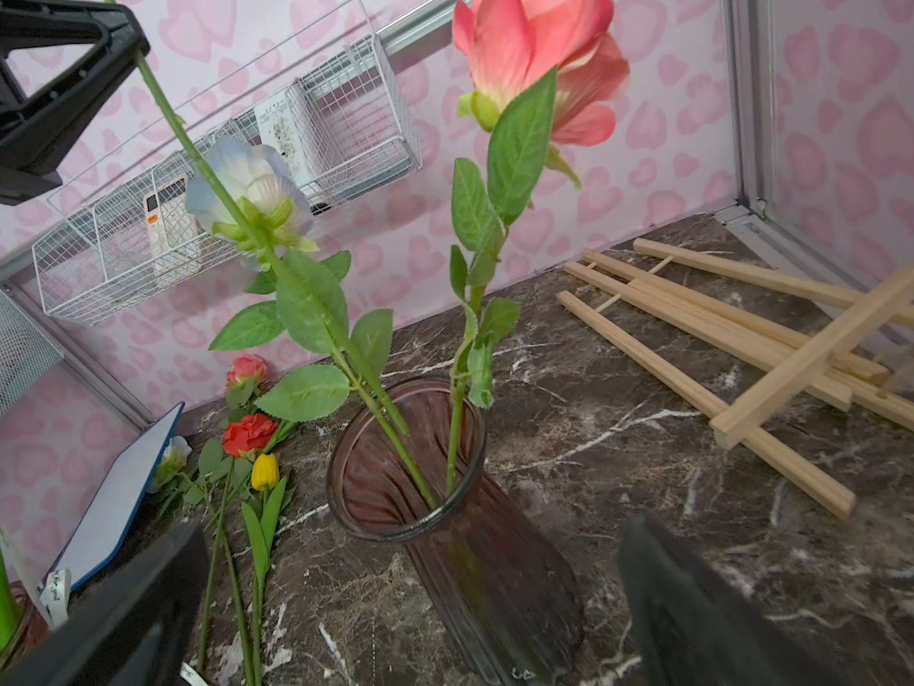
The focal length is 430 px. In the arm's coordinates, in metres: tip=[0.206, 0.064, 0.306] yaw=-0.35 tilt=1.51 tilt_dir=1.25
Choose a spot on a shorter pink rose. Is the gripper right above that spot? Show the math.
Shorter pink rose: at (540, 46)
Going straight down, the gripper lands: below the image
Error right in the image: about 0.086 m
Error up in the image: about 0.138 m
Image right, in the arm's axes = (cos(yaw), sin(yaw)) = (cos(-0.35), sin(-0.35)) = (0.939, -0.343)
Image up, in the arm's axes = (-sin(yaw), cos(yaw)) = (0.343, 0.939)
Move = error right * image right + error up * image up = 0.086 * (0.939, -0.343) + 0.138 * (0.343, 0.939) = (0.128, 0.100) m
New position = tip + move = (0.206, 0.064) + (0.128, 0.100) = (0.334, 0.164) m
Length of the move = sqrt(0.128^2 + 0.100^2) = 0.162 m
Lined up (within 0.02 m)? 0.162 >= 0.02, so no
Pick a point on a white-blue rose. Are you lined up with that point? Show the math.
White-blue rose: at (249, 187)
Going straight down, the gripper lands: below the image
Error right in the image: about -0.087 m
Error up in the image: about 0.217 m
Image right, in the arm's axes = (cos(yaw), sin(yaw)) = (cos(-0.35), sin(-0.35)) = (0.939, -0.343)
Image up, in the arm's axes = (-sin(yaw), cos(yaw)) = (0.343, 0.939)
Move = error right * image right + error up * image up = -0.087 * (0.939, -0.343) + 0.217 * (0.343, 0.939) = (-0.007, 0.234) m
New position = tip + move = (0.206, 0.064) + (-0.007, 0.234) = (0.199, 0.298) m
Length of the move = sqrt((-0.007)^2 + 0.234^2) = 0.234 m
Lined up (within 0.02 m)? 0.234 >= 0.02, so no
